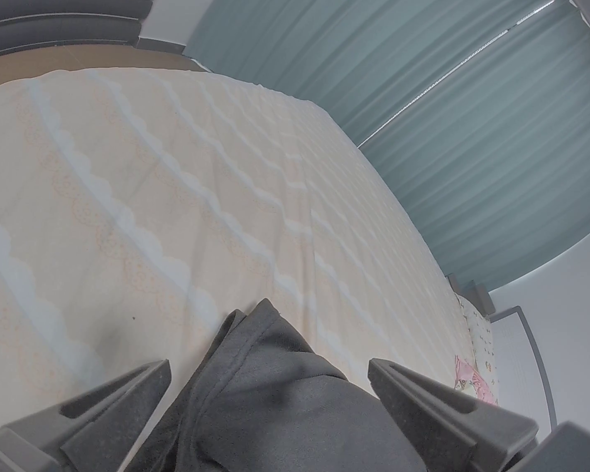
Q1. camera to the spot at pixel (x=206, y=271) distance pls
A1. ~0.148 m

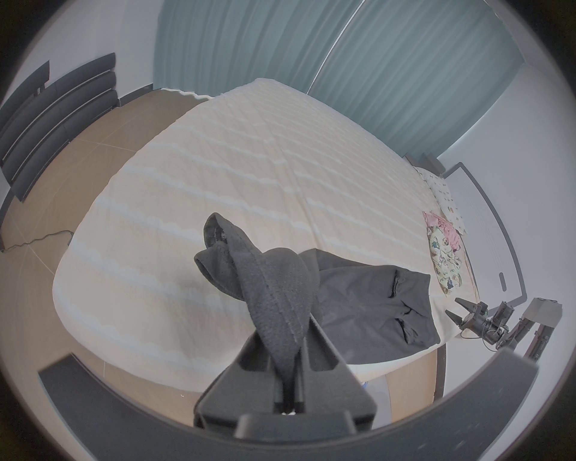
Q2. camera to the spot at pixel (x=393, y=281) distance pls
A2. ~0.233 m

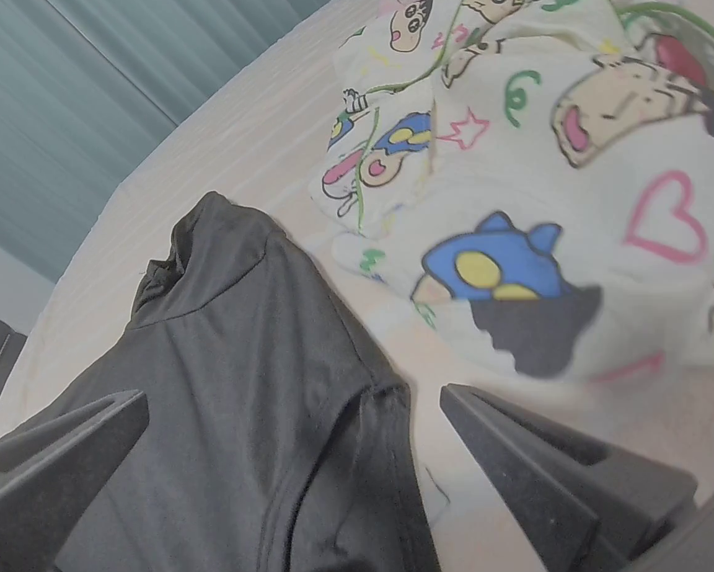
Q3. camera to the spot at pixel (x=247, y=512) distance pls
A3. ~0.119 m

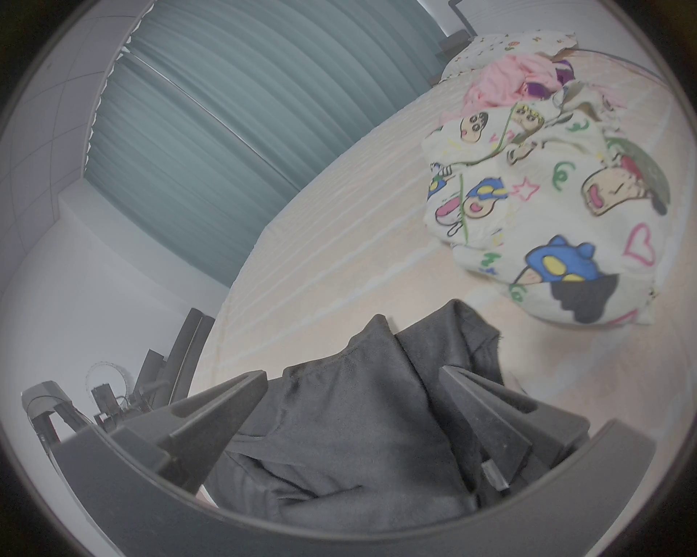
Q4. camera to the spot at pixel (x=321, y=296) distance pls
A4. ~0.269 m

